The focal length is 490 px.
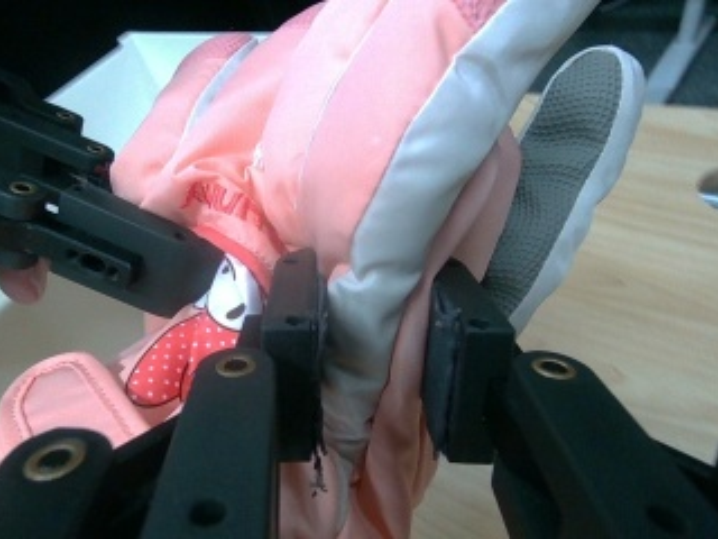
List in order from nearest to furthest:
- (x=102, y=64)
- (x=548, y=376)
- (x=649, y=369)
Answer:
(x=548, y=376) < (x=649, y=369) < (x=102, y=64)

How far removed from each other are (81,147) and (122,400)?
0.295 ft

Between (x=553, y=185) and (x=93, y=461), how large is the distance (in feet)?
0.364

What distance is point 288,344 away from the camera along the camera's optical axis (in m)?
0.072

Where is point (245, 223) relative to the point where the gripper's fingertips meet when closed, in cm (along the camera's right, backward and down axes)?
(-2.8, -0.8, -1.8)

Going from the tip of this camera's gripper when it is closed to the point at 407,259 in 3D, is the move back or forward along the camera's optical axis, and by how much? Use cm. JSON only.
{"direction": "back", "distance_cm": 3.1}

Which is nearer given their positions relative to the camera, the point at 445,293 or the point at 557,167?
the point at 445,293

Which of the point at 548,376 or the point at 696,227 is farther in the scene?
the point at 696,227

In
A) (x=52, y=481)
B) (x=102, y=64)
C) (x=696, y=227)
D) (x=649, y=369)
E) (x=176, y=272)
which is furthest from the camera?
(x=102, y=64)

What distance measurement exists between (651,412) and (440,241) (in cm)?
23.5

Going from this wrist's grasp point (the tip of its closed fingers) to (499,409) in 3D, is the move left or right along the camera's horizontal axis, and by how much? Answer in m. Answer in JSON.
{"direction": "right", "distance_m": 0.022}

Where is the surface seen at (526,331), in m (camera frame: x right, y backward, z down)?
(0.102, -0.311, 0.038)

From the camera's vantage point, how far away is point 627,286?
1.032ft

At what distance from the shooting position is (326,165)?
83mm

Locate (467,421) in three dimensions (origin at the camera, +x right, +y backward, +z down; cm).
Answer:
(1.7, -8.0, 2.4)

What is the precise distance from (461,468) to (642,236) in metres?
0.196

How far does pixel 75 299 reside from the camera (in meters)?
0.249

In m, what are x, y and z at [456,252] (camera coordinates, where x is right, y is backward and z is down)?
(0.019, -0.099, -0.003)

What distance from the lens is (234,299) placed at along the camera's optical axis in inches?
4.38

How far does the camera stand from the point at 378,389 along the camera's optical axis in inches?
3.52

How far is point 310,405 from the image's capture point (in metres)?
0.075

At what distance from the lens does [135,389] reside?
81mm

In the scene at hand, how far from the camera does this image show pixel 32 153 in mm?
133

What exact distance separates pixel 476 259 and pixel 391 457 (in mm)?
44

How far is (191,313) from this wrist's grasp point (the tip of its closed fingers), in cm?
4.1

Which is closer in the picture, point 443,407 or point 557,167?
point 443,407
